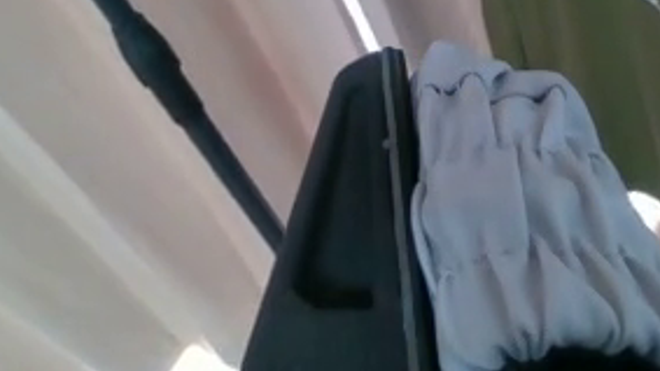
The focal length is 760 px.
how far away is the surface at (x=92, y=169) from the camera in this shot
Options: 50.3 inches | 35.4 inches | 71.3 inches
35.4 inches
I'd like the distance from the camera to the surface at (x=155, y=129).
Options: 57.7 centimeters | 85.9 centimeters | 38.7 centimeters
85.9 centimeters
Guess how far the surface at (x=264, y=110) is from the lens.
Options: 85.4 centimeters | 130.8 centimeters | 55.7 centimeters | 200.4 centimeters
85.4 centimeters
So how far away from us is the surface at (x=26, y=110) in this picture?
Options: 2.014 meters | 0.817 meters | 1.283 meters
0.817 meters
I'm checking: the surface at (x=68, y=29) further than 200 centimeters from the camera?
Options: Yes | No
No
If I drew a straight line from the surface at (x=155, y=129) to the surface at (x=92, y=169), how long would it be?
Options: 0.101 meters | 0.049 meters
0.101 meters
